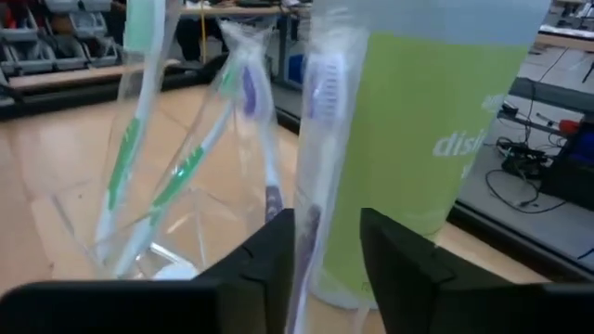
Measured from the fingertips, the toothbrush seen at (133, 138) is 12 centimeters away.
